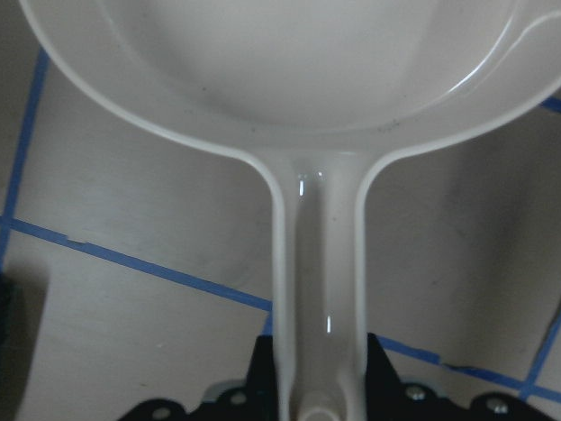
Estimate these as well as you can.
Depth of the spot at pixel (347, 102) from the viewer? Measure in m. ~0.202m
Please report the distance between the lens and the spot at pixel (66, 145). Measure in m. ~0.354m
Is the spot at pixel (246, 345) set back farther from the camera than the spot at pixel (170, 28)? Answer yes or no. Yes
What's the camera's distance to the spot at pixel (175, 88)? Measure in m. ~0.197m
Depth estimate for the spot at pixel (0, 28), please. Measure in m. ~0.341m
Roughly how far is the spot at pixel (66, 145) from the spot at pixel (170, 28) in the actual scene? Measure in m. ~0.204m
